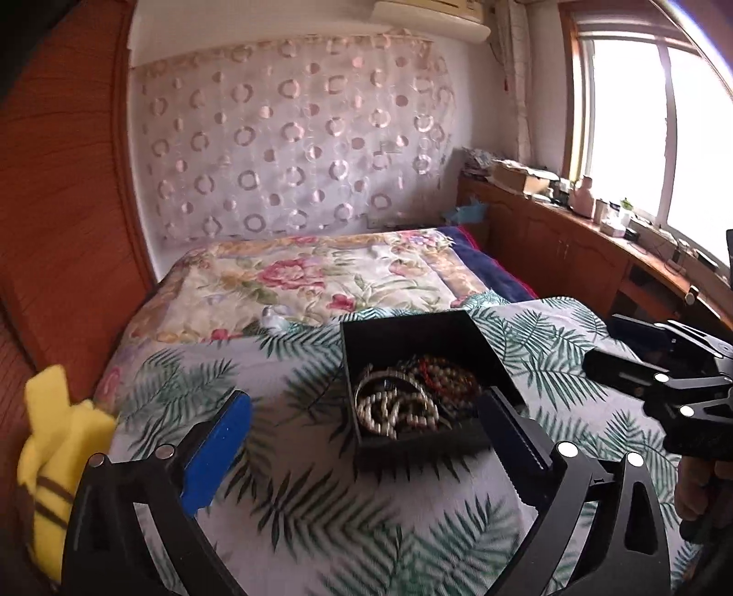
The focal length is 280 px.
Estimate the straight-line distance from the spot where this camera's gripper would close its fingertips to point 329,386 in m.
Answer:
0.147

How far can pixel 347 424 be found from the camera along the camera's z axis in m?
0.233

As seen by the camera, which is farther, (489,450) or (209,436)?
(489,450)

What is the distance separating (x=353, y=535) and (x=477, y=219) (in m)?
1.930

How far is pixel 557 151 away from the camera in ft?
4.522

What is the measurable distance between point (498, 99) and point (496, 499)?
2561 millimetres

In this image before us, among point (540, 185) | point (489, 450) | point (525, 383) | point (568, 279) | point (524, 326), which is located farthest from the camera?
point (540, 185)

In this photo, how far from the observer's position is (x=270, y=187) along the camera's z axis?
5.715 ft

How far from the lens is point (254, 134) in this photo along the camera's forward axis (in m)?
1.496

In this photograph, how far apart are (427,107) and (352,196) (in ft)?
2.949

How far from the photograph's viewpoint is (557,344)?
31.0cm

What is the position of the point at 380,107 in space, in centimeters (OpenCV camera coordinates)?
(9.6, -141.5, 157.6)

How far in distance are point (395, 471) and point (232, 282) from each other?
39.16 inches

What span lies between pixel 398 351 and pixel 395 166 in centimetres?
192.5

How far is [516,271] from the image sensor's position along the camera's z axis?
159.7 cm

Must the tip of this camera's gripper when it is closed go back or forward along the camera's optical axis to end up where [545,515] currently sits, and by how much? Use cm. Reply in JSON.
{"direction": "back", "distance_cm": 9.0}

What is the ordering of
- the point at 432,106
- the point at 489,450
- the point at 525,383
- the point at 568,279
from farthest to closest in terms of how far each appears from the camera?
the point at 432,106 → the point at 568,279 → the point at 525,383 → the point at 489,450

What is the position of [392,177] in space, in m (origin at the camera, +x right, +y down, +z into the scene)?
(0.192, -0.987, 1.892)

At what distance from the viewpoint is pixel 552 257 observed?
1292 millimetres

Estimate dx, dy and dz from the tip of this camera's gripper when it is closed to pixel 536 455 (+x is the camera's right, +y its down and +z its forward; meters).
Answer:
(0.051, 0.008, -0.066)

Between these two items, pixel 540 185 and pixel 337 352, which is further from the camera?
pixel 540 185

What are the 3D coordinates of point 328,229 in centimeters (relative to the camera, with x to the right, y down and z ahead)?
(-27.9, -61.5, 202.6)

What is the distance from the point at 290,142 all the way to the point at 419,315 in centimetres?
184.2

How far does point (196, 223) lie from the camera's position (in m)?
1.715

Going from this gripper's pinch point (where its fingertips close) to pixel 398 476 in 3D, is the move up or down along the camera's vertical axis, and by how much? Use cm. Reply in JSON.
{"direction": "down", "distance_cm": 9.3}

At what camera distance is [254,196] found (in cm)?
174.5

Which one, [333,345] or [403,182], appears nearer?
[333,345]
